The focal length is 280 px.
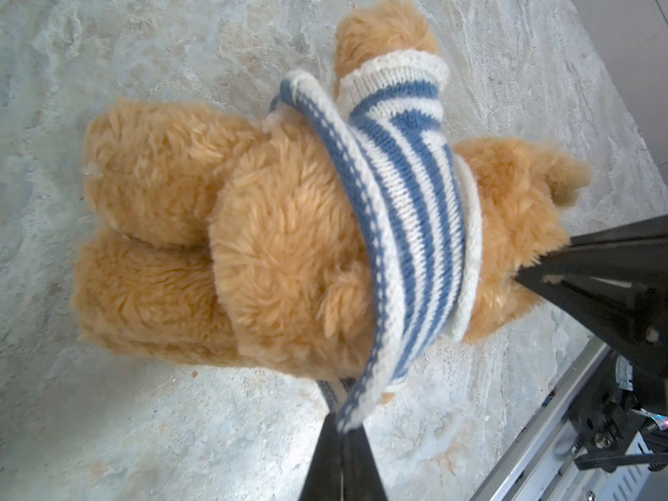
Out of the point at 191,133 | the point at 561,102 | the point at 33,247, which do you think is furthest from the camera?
the point at 561,102

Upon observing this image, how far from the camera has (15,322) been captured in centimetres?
16.5

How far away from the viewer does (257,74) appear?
239mm

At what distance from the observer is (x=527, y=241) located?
14.1 centimetres

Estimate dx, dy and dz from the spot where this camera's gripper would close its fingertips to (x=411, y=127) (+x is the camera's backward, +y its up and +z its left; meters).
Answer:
(-0.010, 0.096, -0.026)

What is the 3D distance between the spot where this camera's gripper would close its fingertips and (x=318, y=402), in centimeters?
12.4

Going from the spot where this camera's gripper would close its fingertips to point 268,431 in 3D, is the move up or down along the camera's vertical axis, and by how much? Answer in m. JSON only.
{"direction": "down", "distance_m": 0.063}

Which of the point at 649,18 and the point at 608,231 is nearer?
the point at 608,231

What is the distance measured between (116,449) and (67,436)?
0.027 metres

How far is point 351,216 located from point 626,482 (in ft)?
1.405

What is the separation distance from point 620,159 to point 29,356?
624 millimetres

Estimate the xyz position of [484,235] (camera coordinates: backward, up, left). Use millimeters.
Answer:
(-134, 6, -73)

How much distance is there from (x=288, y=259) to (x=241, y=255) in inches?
0.54

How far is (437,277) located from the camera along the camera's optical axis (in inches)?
3.76

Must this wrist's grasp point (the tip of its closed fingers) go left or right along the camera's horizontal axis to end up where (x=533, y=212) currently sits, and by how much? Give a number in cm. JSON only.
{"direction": "right", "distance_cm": 9.9}

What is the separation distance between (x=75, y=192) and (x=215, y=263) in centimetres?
16.7

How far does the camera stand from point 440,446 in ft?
0.744

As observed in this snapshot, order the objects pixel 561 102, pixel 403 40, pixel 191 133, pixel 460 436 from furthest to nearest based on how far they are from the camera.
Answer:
pixel 561 102
pixel 460 436
pixel 403 40
pixel 191 133

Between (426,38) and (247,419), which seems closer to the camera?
(426,38)

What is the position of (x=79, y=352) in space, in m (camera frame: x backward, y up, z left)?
(-0.171, -0.058, 0.154)

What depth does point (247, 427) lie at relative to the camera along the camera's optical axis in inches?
7.42

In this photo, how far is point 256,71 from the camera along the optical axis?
23.9cm

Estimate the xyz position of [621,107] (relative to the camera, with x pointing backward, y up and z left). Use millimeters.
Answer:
(-393, 186, -404)

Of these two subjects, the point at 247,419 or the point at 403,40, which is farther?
the point at 247,419

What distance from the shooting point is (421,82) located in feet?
0.353

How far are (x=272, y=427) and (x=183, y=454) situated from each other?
0.056 metres

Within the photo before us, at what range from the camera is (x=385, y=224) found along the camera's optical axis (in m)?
0.078
